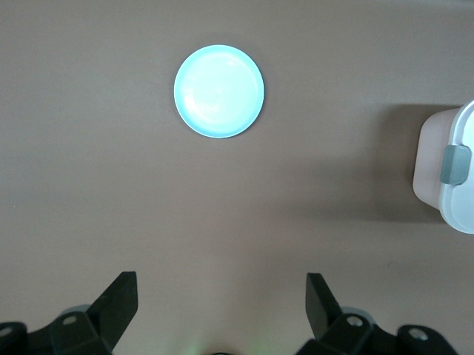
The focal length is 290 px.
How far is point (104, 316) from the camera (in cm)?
11.7
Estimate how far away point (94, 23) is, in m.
0.59
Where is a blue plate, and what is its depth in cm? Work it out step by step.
Location: (219, 92)
Endpoints: (219, 45), (219, 137)
Apparent span = 137 − 45 = 92 px
Physical span ≈ 18.5 cm
Distance = focal length × physical span / apparent span = 290 × 18.5 / 92 = 58.3 cm
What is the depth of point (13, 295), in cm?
70.0
